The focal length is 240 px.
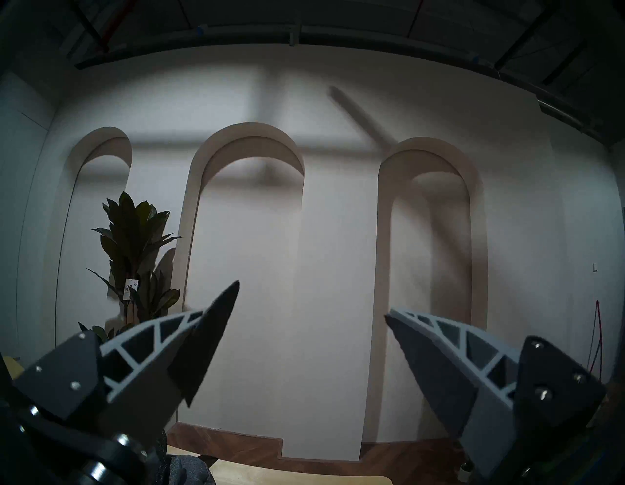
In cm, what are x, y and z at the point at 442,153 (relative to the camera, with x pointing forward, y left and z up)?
(173.0, -102.5, 68.7)

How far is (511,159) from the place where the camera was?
1603mm

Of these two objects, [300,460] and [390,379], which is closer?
[300,460]

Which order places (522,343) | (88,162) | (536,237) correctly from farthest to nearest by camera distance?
(88,162)
(536,237)
(522,343)

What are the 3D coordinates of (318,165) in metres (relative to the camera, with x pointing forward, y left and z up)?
(1.582, -0.061, 0.514)

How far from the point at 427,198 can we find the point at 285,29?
1799 millimetres

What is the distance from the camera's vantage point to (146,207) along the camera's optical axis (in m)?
1.234

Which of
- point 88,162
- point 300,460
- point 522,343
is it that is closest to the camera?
point 300,460

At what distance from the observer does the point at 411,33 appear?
306.2cm

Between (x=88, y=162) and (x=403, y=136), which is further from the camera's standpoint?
(x=88, y=162)

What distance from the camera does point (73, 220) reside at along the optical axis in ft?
5.598

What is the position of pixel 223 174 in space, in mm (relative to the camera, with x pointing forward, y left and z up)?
(1775, 659, 519)

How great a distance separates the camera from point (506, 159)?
5.261 ft

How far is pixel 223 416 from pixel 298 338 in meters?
0.843

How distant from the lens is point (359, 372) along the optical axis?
1.385m

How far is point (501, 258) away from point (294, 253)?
4.732 ft

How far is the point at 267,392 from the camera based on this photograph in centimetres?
154.2

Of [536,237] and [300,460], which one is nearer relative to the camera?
[300,460]

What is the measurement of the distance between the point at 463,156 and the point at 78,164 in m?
3.212

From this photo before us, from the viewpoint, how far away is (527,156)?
1.613 m

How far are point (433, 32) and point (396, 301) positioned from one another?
401.9 cm

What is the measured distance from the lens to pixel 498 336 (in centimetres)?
139.8

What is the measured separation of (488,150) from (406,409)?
1987mm
